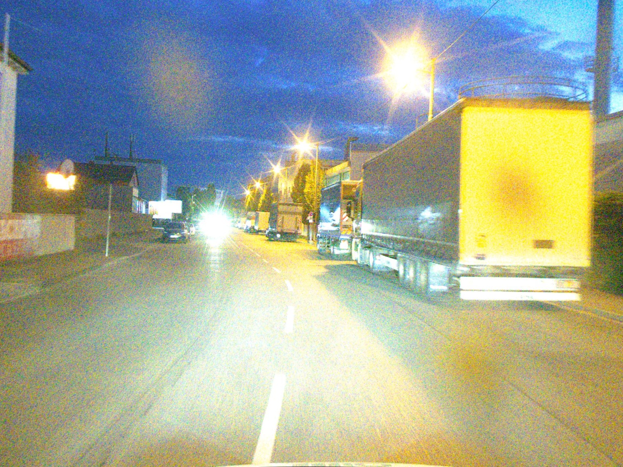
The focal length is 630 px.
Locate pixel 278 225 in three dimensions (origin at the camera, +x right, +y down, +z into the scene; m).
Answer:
(-3.32, -0.82, 64.33)

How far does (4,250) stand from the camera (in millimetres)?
19274

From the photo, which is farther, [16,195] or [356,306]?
[16,195]

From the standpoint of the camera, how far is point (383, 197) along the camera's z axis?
2108 centimetres

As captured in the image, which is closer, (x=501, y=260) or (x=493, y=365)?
(x=493, y=365)

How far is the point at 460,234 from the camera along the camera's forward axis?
12.0 metres

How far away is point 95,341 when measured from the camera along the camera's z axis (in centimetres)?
839

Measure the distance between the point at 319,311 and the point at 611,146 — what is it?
10.4m

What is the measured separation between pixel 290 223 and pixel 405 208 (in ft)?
157

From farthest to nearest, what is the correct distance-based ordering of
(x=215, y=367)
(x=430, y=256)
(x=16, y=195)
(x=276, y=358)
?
(x=16, y=195), (x=430, y=256), (x=276, y=358), (x=215, y=367)

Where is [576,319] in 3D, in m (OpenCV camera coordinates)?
(4.71, 1.46, 11.20)

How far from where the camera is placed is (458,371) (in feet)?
22.6

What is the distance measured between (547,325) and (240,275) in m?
10.9

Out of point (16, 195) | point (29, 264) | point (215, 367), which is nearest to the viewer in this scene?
point (215, 367)

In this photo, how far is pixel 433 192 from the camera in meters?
12.3

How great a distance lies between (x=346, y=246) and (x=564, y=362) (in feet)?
79.2

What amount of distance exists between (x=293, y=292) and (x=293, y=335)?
5868mm

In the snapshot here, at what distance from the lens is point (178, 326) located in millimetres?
9781

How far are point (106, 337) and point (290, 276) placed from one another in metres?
10.7

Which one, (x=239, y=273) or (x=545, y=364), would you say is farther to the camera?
(x=239, y=273)

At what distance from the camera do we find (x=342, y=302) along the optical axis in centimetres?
1309

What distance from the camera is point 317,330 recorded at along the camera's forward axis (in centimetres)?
955

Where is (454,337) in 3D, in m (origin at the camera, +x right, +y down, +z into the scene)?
(2.07, 1.44, 9.13)
